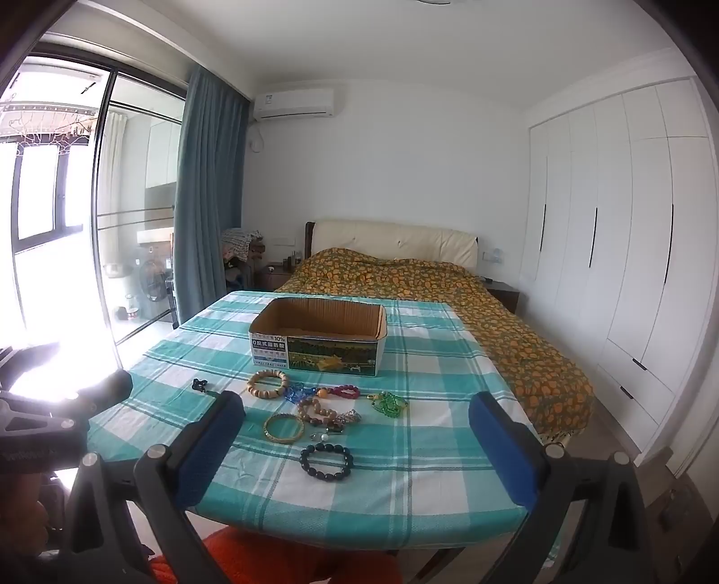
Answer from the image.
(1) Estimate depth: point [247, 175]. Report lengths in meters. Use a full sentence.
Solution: The z-distance from the camera to point [247, 175] is 2.604 m.
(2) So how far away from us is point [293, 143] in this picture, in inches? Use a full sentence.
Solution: From the viewpoint of this photo, point [293, 143] is 96.9 in away.
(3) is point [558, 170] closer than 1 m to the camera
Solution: No
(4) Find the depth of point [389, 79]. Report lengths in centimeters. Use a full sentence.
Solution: Along the camera's viewing axis, point [389, 79] is 214.5 cm out.
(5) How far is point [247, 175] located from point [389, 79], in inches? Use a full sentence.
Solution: As the crow flies, point [247, 175] to point [389, 79] is 73.8 in.
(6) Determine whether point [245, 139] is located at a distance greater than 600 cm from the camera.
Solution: No
